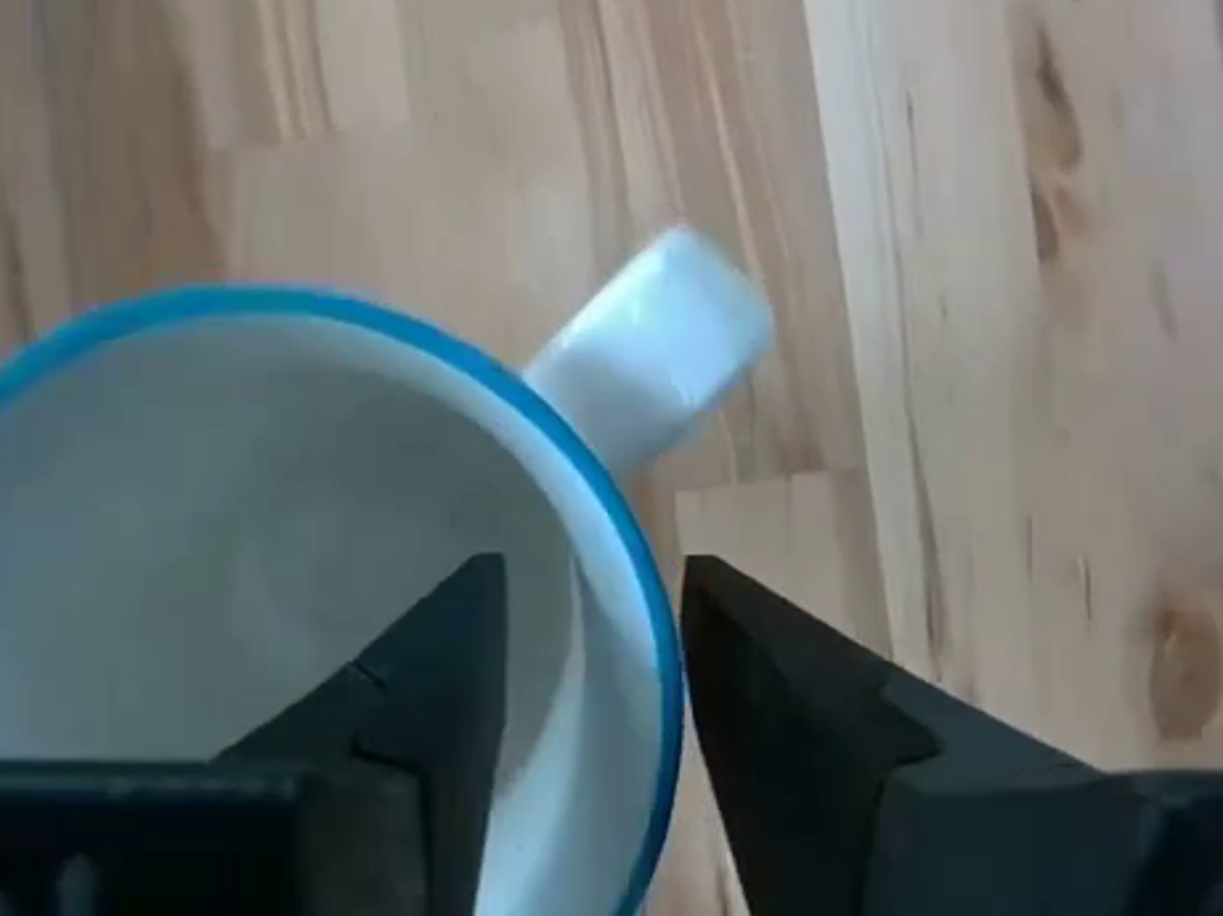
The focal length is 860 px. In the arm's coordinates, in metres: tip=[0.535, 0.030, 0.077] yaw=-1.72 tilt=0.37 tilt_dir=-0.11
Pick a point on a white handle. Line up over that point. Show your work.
White handle: at (667, 335)
Going straight down, the gripper lands at: (607, 596)
Error right in the picture ≈ 0.005 m
Error up in the picture ≈ 0.031 m
Picture right, in the arm's axes = (cos(yaw), sin(yaw)) = (cos(-1.72), sin(-1.72)) = (-0.149, -0.989)
Picture up, in the arm's axes = (-sin(yaw), cos(yaw)) = (0.989, -0.149)
Move = error right * picture right + error up * picture up = 0.005 * (-0.149, -0.989) + 0.031 * (0.989, -0.149) = (0.030, -0.010) m
Target = tip + move = (0.535, 0.030) + (0.030, -0.010) = (0.565, 0.020) m
Distance to move = sqrt(0.030^2 + (-0.010)^2) = 0.032 m
Lined up already (within 0.02 m)? 0.032 >= 0.02, so no
